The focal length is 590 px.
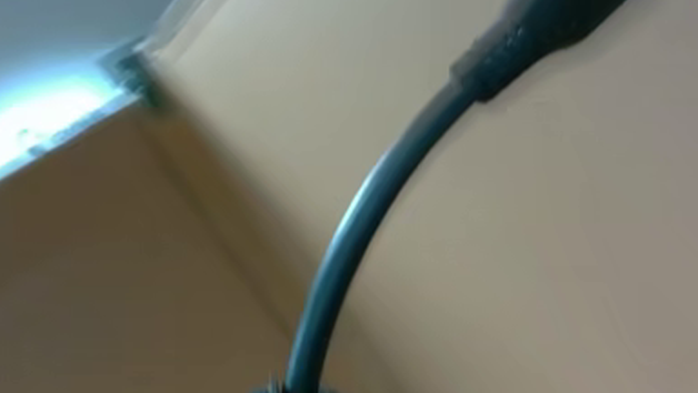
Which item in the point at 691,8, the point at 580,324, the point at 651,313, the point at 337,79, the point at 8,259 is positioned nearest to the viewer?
the point at 691,8

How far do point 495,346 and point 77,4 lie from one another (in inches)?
86.35

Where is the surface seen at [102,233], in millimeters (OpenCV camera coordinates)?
(-383, 58, 884)

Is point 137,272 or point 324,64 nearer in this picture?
point 324,64

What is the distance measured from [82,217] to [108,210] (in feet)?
0.131

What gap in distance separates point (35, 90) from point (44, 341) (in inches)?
65.30

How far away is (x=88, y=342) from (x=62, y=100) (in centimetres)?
163.7

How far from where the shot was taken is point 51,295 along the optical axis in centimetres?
82.7

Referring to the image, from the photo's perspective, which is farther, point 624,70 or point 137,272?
point 137,272

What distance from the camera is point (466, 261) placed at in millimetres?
757

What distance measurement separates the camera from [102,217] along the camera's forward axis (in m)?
0.889

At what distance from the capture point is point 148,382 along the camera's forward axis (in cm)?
85.5

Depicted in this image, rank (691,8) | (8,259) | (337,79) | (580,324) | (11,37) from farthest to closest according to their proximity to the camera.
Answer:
(11,37) → (8,259) → (337,79) → (580,324) → (691,8)

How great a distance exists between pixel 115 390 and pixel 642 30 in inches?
30.98

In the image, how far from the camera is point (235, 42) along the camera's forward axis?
2.732 ft

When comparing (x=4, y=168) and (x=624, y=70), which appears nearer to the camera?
(x=624, y=70)

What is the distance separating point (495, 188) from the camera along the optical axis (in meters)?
0.660

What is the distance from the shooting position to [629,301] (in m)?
0.618

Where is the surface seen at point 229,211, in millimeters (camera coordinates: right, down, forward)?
(-203, 26, 987)

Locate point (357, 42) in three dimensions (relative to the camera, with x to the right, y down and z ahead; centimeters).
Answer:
(0.8, -17.5, 67.6)

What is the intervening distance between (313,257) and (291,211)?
0.090m

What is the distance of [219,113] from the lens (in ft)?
3.178

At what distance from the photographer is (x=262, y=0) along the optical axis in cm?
74.6
